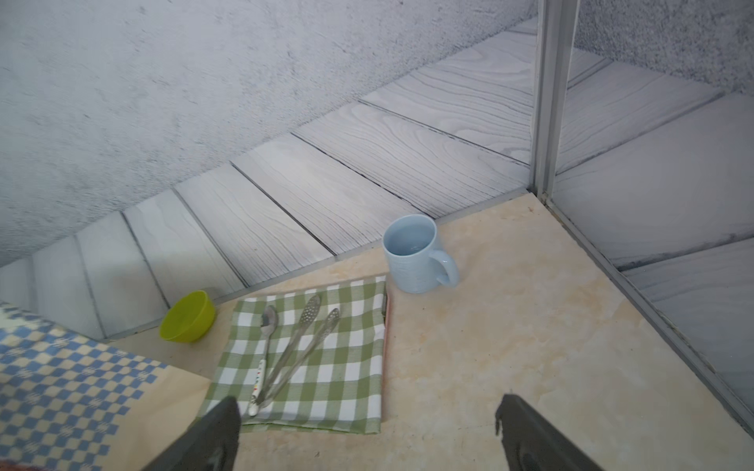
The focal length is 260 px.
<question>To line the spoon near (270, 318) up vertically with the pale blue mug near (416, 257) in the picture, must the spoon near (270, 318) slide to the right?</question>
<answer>yes</answer>
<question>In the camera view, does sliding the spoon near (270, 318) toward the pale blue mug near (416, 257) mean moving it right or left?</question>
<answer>right</answer>
